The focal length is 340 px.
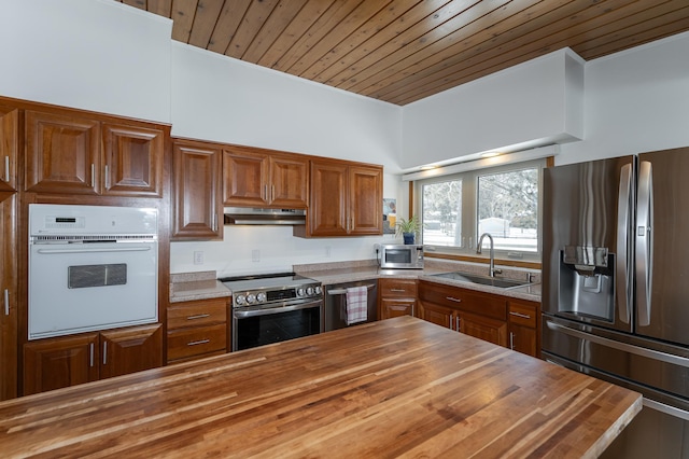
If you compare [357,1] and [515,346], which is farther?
[515,346]

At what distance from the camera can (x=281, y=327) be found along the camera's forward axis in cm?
270

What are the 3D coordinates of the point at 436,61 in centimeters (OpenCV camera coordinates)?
(76, -139, 282)

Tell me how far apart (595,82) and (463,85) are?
3.44ft

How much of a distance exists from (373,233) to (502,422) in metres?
2.83

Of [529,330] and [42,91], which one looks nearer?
[42,91]

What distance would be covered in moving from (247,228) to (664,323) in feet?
9.77

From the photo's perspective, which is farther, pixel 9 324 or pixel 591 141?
pixel 591 141

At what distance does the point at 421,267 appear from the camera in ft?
12.0

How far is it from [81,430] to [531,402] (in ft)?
3.78

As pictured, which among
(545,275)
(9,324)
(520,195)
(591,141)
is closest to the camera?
(9,324)

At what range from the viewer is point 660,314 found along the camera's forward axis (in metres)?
1.78

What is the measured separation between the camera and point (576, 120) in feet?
8.75

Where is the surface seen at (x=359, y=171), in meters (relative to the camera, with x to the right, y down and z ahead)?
(0.15, -0.60, 3.54)

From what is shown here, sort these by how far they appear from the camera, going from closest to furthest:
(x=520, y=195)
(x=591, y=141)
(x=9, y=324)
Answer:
(x=9, y=324), (x=591, y=141), (x=520, y=195)

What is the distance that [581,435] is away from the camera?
817mm

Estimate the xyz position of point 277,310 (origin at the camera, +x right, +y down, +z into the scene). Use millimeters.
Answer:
(-524, 633, 2646)

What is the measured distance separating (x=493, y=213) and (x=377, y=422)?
303 centimetres

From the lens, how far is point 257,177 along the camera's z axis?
2.92 meters

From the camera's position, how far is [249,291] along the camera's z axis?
2.54m

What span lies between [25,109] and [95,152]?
0.37 m

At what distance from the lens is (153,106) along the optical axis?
226 cm

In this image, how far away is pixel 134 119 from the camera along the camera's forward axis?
2188 mm
